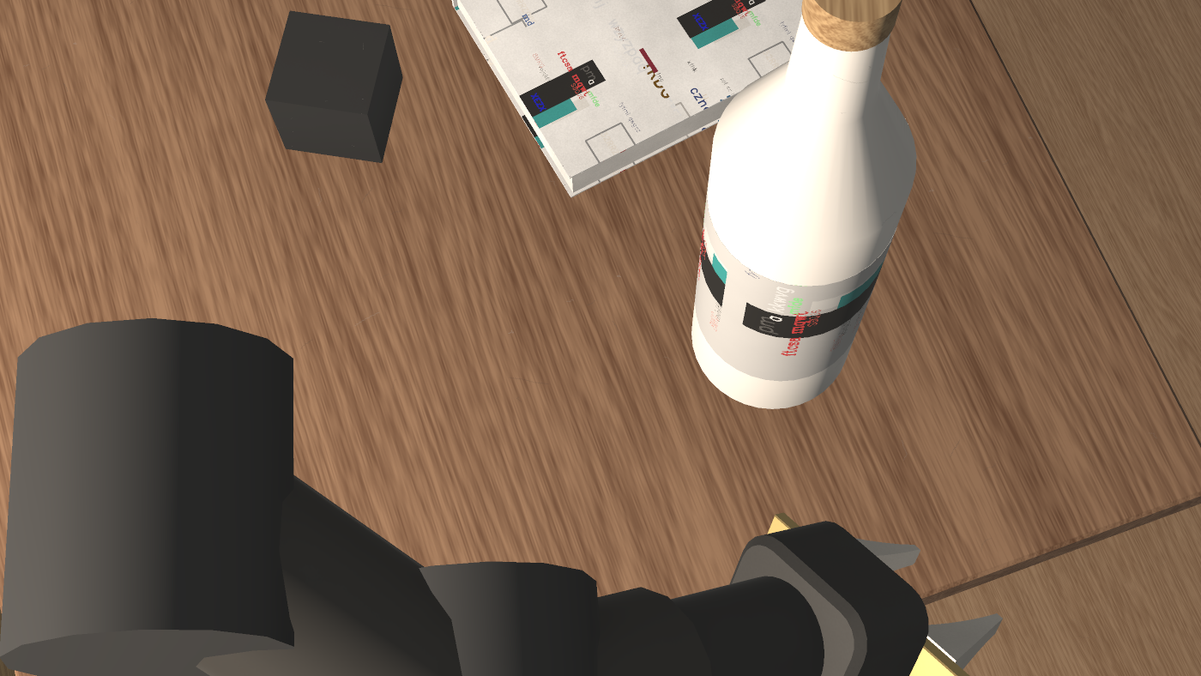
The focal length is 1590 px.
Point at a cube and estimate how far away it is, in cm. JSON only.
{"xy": [334, 86], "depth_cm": 76.2}
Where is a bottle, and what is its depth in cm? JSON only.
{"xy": [801, 209], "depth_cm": 56.8}
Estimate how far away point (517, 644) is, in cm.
45.0
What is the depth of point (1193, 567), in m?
1.63
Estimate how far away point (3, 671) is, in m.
1.19
